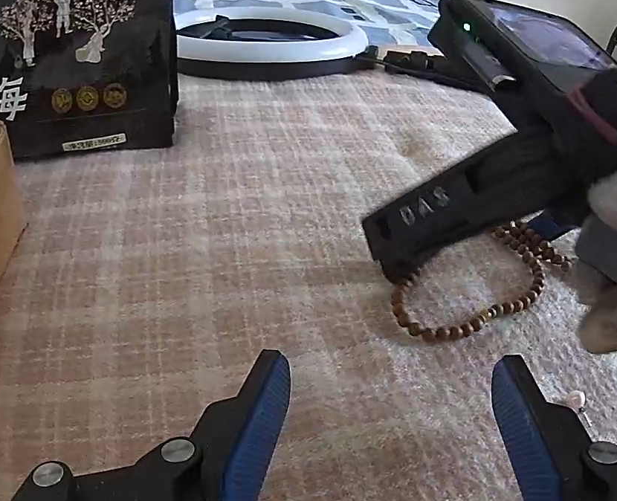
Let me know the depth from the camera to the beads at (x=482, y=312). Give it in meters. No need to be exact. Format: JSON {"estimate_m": 0.21}
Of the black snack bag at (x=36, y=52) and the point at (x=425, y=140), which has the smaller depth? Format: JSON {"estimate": "black snack bag at (x=36, y=52)"}
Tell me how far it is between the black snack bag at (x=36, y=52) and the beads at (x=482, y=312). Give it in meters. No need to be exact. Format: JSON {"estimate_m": 0.31}
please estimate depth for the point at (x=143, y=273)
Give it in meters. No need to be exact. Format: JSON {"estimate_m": 0.21}
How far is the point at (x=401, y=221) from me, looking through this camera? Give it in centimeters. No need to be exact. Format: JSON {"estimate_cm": 17}
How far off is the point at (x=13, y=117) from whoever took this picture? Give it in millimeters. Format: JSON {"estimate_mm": 256}
